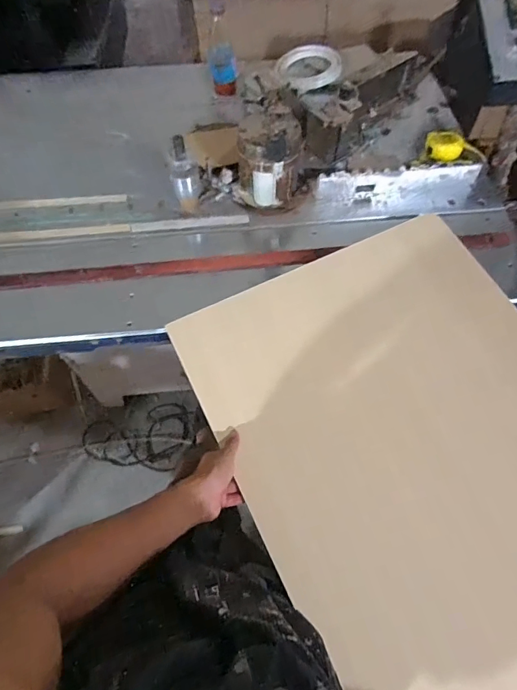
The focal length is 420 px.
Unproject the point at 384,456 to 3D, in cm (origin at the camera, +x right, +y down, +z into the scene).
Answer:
(18.8, 16.7, 62.7)

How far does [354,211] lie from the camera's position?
0.859m

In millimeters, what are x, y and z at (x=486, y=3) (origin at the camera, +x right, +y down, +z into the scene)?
(429, -642, 790)

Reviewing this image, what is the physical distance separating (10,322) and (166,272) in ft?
1.548

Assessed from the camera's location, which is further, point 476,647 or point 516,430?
point 516,430

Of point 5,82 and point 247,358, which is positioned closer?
point 247,358

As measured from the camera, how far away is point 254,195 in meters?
0.862

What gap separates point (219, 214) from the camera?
2.832 ft

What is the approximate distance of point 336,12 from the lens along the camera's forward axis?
5.288ft

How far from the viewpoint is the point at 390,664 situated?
0.536m

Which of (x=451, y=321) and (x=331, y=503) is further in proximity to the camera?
(x=451, y=321)

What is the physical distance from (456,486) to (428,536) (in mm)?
85

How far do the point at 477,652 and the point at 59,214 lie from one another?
1004 mm

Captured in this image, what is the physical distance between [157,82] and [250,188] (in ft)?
1.500

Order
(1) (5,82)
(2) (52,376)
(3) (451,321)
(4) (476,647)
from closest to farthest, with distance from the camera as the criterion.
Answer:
(4) (476,647) < (3) (451,321) < (1) (5,82) < (2) (52,376)

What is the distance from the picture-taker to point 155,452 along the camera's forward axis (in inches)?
56.70

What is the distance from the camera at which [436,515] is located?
59.9cm

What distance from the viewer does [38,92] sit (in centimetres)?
101.9

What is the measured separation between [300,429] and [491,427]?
0.300 meters

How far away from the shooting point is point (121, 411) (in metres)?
1.480

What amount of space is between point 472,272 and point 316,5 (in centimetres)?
146.6

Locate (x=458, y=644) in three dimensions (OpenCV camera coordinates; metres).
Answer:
(0.254, 0.380, 0.533)

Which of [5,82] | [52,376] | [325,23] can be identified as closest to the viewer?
[5,82]
